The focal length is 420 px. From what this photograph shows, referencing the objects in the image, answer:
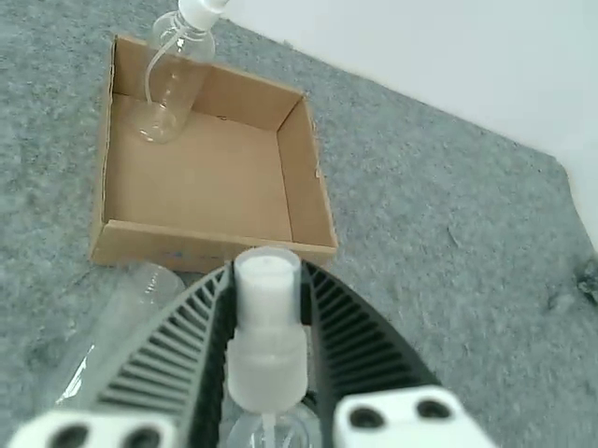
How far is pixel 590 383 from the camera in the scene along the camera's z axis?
0.55 m

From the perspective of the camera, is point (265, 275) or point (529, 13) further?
point (529, 13)

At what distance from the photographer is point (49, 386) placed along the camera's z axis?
0.28m

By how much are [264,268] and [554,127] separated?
0.78 m

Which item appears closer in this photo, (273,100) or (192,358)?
(192,358)

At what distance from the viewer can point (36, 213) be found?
32.3 cm

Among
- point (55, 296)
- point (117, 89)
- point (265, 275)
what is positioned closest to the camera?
point (265, 275)

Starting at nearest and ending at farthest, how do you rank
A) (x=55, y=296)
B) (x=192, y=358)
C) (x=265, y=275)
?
(x=192, y=358)
(x=265, y=275)
(x=55, y=296)

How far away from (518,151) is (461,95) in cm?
17.2

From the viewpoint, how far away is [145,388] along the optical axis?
0.08 m

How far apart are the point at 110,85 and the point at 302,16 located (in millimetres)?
285

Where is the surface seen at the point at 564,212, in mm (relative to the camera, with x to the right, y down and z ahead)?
(460, -25, 730)

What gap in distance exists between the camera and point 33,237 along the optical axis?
0.31 metres

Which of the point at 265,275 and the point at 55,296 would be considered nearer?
the point at 265,275

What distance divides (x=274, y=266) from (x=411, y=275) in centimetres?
39.9

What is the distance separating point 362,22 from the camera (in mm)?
552

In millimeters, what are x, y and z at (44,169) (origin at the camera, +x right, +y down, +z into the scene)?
(-206, -47, 343)

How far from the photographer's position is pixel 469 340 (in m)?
0.49

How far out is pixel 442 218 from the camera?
0.57 metres

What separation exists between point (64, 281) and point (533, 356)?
0.52 metres

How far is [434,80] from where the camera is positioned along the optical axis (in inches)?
25.07

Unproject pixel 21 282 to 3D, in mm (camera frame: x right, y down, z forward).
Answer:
(-195, 39, 298)

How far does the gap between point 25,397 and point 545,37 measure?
702 mm
